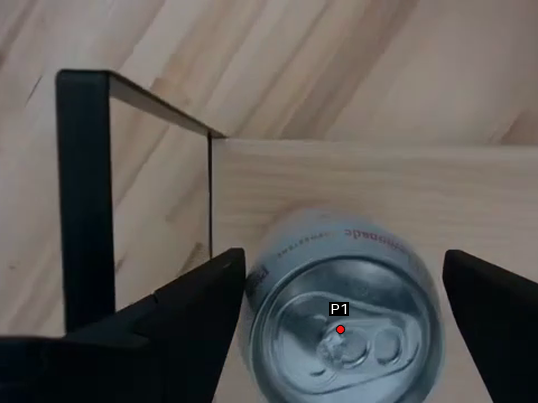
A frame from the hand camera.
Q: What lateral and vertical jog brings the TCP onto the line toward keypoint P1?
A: 0.1 in left / 0.4 in down
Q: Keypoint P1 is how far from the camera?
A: 3.9 in
